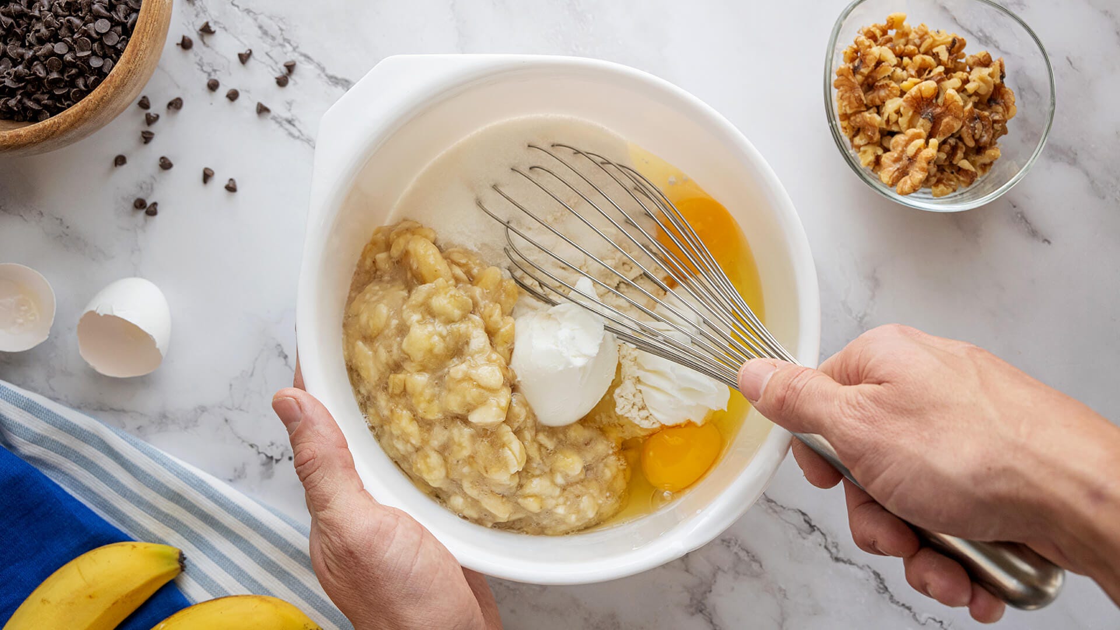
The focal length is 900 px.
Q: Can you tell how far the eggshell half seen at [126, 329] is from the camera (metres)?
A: 0.442 meters
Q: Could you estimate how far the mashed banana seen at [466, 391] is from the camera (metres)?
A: 0.369 meters
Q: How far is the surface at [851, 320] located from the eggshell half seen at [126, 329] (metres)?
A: 0.356 meters
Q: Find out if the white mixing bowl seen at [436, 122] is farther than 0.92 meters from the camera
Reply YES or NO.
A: NO
